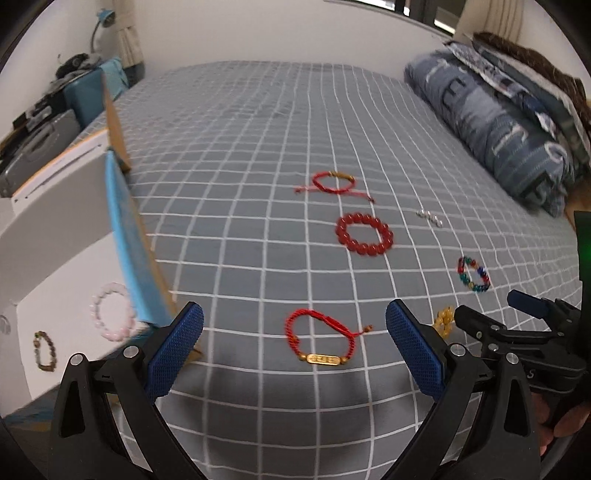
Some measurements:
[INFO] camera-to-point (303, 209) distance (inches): 12
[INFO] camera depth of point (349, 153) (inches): 17
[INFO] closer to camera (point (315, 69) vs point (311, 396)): point (311, 396)
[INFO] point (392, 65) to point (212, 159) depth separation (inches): 17
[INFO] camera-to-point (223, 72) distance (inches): 29
